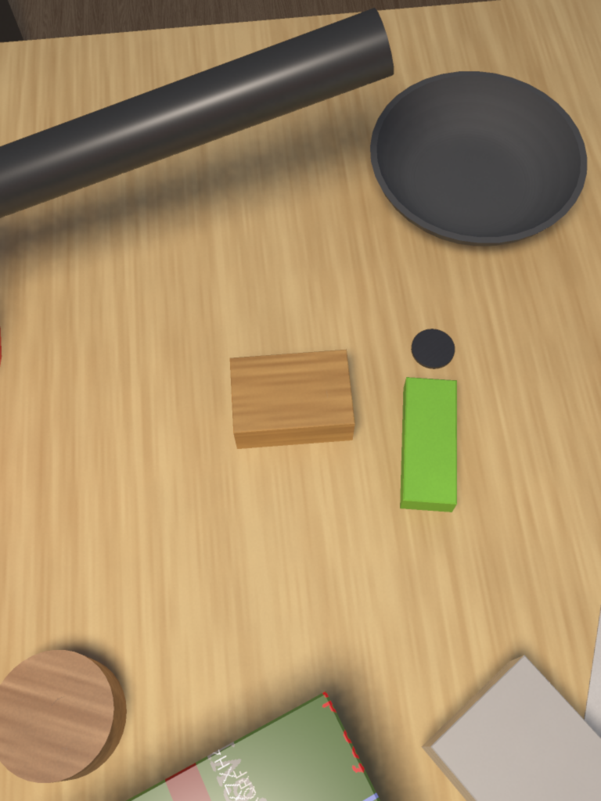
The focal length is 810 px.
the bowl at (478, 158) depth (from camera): 38.8 cm
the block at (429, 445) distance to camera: 32.1 cm
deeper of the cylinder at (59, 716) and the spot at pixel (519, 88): the spot at pixel (519, 88)
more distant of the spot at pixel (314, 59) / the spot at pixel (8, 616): the spot at pixel (8, 616)
